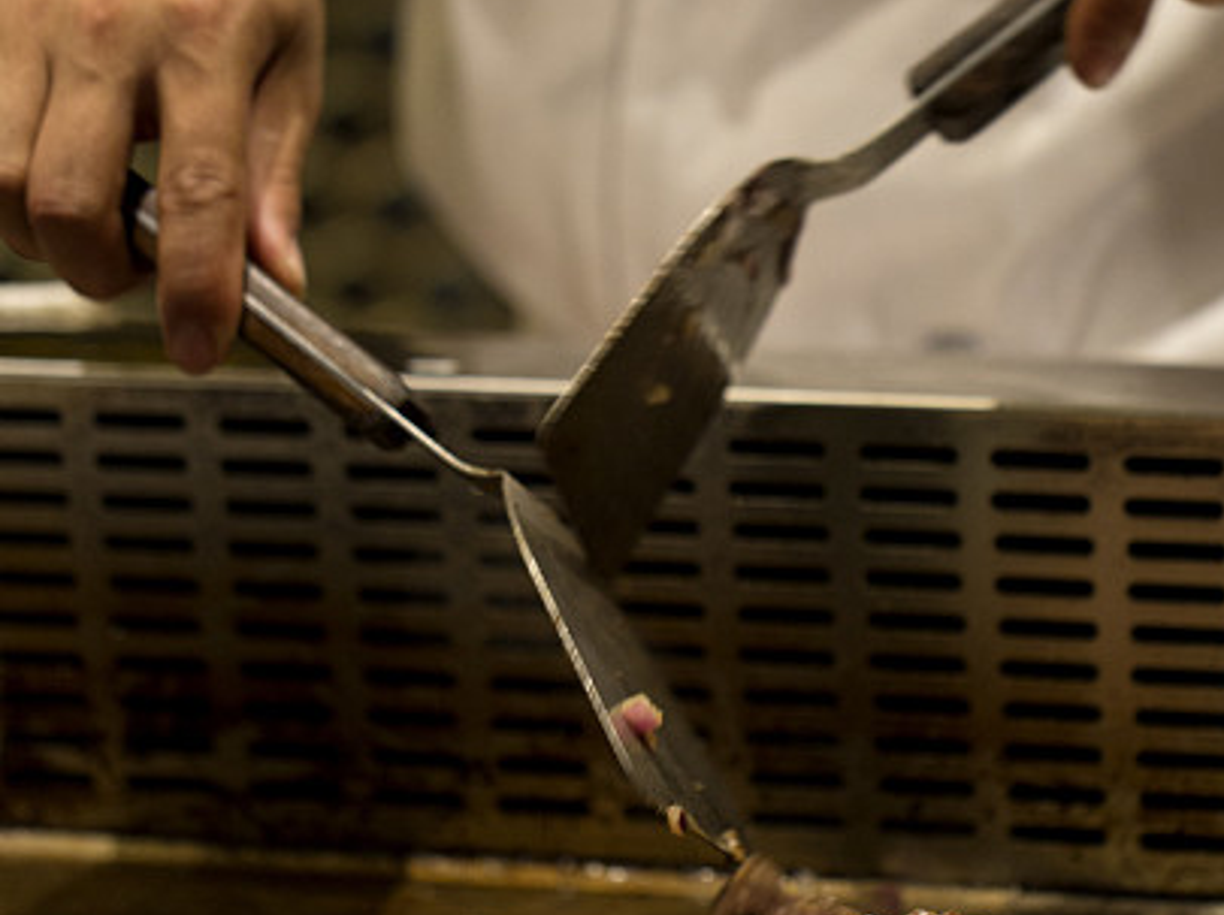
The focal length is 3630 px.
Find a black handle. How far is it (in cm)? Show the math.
Pixel: (297, 339)
Opposite edges: (125, 200), (427, 427)
Apparent size = √((427 − 125)² + (427 − 200)²) = 378 px
Real size ≈ 10.8 cm
Distance = focal length × real size / apparent size = 3630 × 10.8 / 378 = 103.7 cm
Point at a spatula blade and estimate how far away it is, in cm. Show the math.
Pixel: (669, 363)
Opposite edges: (575, 523), (787, 161)
Apparent size = √((787 − 575)² + (523 − 161)²) = 420 px
Real size ≈ 12.4 cm
Distance = focal length × real size / apparent size = 3630 × 12.4 / 420 = 107.2 cm
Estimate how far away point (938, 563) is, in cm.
113.1
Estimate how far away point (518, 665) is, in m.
1.183
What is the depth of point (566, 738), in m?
1.188
